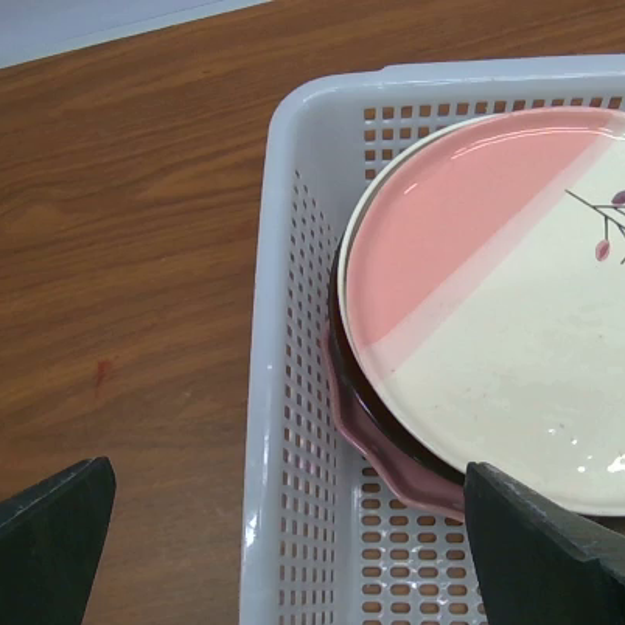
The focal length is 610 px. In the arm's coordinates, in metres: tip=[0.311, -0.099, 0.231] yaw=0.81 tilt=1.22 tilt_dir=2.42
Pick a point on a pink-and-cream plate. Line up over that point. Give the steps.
Pink-and-cream plate: pixel (574, 286)
Going straight down, the gripper lands at: (340, 553)
Offset right in the image: about 0.116 m
Offset up in the image: about 0.109 m
Image right, in the arm's axes = (cos(yaw), sin(yaw)) = (cos(0.81), sin(0.81)) = (0.689, 0.724)
Image up, in the arm's axes = (-sin(yaw), cos(yaw)) = (-0.724, 0.689)
Move = offset right * image right + offset up * image up = 0.116 * (0.689, 0.724) + 0.109 * (-0.724, 0.689) = (0.001, 0.159) m
Goal = tip + move = (0.311, -0.099) + (0.001, 0.159) = (0.312, 0.060) m
Distance to move = sqrt(0.001^2 + 0.159^2) = 0.159 m
Already lined up (within 0.02 m)? 0.159 >= 0.02, so no
